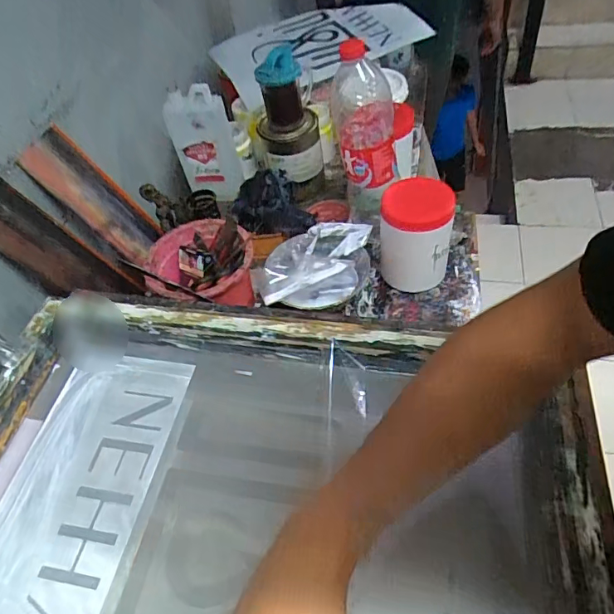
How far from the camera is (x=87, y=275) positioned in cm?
67.6

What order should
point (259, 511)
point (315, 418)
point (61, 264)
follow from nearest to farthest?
point (259, 511), point (315, 418), point (61, 264)

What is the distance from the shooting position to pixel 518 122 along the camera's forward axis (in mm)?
2220

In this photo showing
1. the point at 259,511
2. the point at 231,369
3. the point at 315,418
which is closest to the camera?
the point at 259,511

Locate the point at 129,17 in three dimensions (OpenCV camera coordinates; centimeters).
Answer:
(-34.8, -56.7, 95.5)

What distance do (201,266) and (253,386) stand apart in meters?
0.251

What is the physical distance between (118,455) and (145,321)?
0.450 ft

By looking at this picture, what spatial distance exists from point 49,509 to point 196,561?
149 millimetres

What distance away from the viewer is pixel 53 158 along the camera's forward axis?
0.690 m

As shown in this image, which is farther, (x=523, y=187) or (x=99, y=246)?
(x=523, y=187)

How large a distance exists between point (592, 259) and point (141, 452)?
41.4cm

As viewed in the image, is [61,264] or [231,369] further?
[61,264]

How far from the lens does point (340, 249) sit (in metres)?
0.745

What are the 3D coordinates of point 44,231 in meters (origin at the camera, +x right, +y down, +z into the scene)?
(-0.352, -0.102, 0.654)

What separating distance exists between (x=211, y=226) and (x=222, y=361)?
0.267 metres

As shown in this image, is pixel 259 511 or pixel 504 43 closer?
pixel 259 511

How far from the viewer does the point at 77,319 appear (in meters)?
0.541

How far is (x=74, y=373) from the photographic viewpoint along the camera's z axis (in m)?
0.529

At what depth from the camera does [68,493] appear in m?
0.448

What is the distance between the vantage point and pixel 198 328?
0.508 metres

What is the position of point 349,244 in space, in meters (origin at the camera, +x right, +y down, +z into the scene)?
(0.065, -0.096, 0.748)

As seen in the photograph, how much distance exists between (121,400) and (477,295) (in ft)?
1.694

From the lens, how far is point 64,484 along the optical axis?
453 mm
